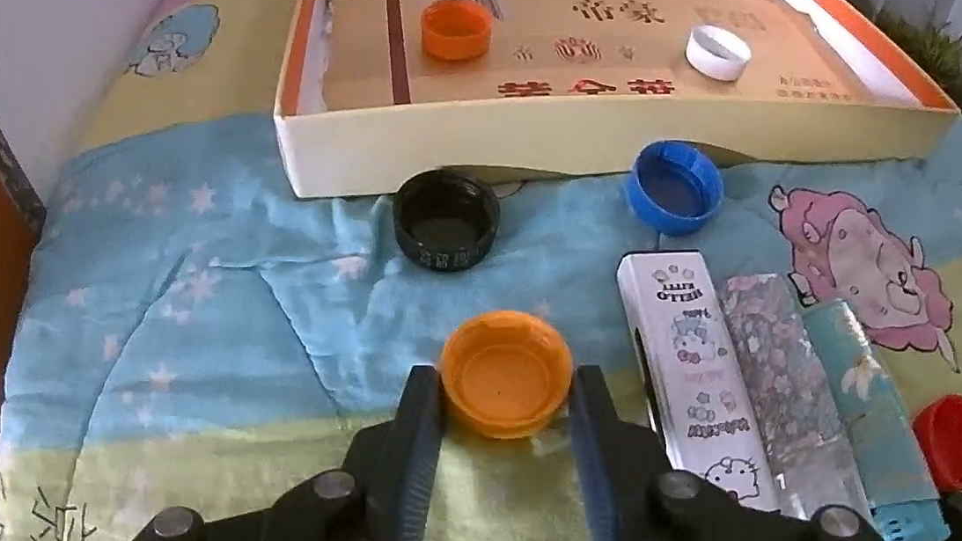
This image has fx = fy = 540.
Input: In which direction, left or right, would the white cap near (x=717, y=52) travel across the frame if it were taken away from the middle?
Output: Right.
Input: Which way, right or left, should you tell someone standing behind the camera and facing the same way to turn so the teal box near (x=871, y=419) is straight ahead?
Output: Right.
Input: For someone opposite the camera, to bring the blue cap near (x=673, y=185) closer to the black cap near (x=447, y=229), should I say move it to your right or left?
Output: Right.
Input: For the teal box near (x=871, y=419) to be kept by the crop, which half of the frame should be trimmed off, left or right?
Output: Left.
